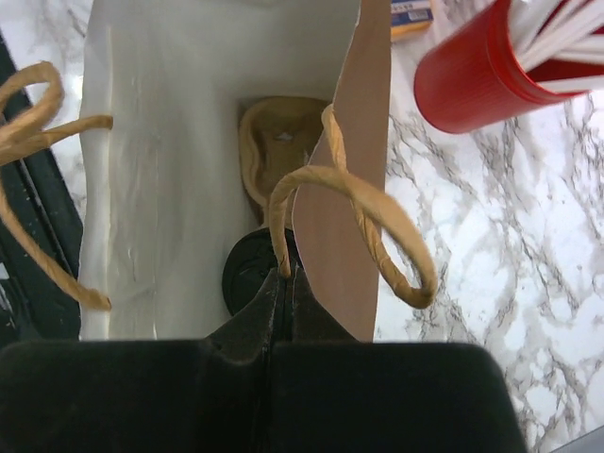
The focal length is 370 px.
What's the distance to pixel (397, 164) from the camera position?
(a) 0.770 metres (b) 0.429 metres

(b) 0.429 metres

Compared with pixel (532, 361), is pixel (28, 267) closer to the camera?
(a) No (b) Yes

(b) Yes

Which is further into the scene, pixel (474, 262) or pixel (578, 79)?
(a) pixel (474, 262) (b) pixel (578, 79)

(a) pixel (474, 262)

